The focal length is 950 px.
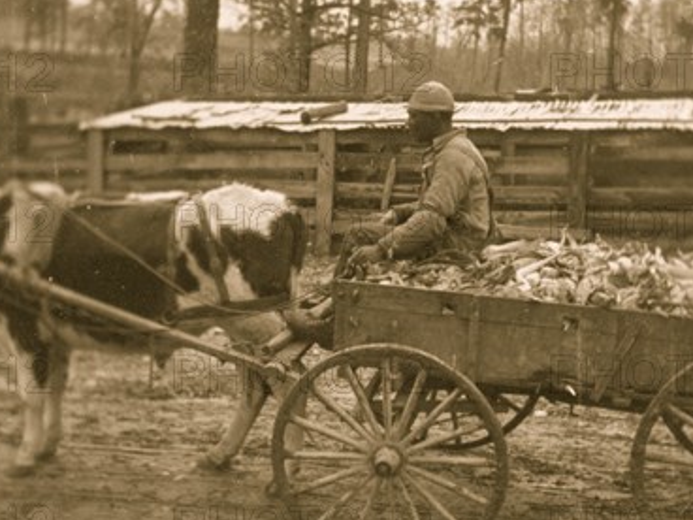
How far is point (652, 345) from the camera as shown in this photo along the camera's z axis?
4073mm

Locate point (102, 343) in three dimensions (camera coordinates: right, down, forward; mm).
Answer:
(-1494, 514, 5835)

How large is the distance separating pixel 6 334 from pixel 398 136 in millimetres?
4739

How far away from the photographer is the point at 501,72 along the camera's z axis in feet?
31.0

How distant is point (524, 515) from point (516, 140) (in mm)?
6172

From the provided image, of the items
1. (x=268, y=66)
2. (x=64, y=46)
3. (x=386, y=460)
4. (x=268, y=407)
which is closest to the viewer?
(x=386, y=460)

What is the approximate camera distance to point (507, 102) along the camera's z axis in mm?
10542

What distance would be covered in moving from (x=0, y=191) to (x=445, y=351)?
276cm

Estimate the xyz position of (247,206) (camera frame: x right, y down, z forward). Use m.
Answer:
(-0.58, -0.31, 5.58)

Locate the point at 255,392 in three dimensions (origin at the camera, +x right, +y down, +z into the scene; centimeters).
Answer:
(-56, 81, 578)

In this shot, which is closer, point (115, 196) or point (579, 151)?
point (115, 196)

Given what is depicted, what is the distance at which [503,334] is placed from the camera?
4.30m

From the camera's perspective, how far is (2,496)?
5439mm

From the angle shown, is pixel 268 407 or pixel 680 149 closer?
pixel 268 407

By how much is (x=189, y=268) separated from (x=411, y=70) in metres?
3.43

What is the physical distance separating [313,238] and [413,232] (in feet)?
16.6

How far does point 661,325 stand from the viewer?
4.03 meters

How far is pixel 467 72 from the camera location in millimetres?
9096

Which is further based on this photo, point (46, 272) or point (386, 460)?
point (46, 272)

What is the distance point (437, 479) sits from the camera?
428 cm

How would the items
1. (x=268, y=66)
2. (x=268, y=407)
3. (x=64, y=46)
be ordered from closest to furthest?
1. (x=64, y=46)
2. (x=268, y=407)
3. (x=268, y=66)

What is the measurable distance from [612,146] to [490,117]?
174 cm

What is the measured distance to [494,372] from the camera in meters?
4.34
